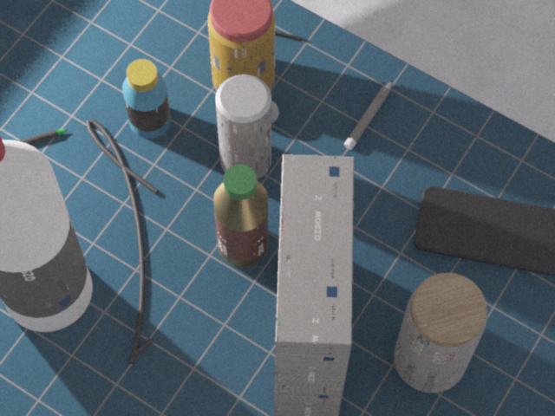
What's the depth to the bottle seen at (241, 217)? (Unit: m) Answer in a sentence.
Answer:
Looking through the camera, the bottle seen at (241, 217) is about 1.14 m away.
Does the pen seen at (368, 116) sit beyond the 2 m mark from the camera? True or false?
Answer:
False
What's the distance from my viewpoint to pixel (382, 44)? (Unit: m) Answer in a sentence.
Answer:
The image puts pixel (382, 44) at a depth of 2.34 m.
